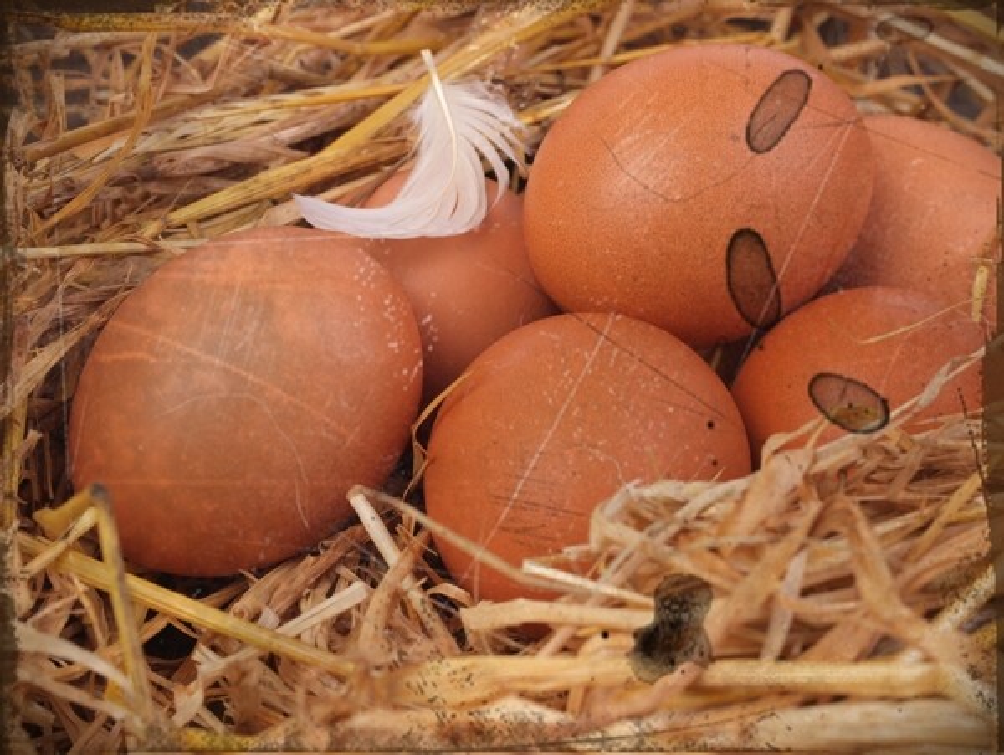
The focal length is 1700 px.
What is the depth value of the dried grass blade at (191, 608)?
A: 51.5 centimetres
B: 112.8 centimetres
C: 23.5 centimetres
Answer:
C
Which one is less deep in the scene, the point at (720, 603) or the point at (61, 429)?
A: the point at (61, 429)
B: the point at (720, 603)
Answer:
B
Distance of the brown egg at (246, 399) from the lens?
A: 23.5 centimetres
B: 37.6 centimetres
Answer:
A
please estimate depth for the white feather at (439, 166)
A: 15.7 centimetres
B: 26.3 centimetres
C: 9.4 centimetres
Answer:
B
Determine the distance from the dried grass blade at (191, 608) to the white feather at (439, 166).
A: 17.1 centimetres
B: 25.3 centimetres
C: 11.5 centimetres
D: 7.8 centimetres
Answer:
D
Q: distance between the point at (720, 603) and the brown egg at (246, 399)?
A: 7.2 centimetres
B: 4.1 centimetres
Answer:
A
